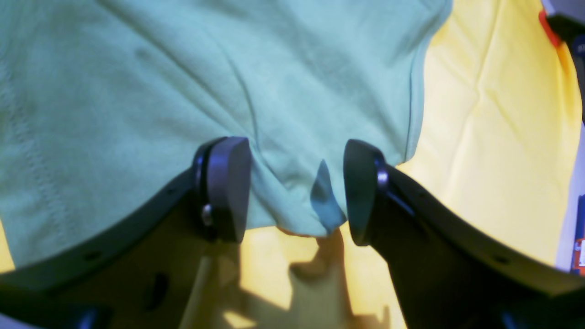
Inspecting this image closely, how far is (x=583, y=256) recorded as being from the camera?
0.25 metres

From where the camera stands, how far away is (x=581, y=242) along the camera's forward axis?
9.83 inches

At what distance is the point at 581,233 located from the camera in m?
0.25

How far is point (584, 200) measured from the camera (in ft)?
0.84
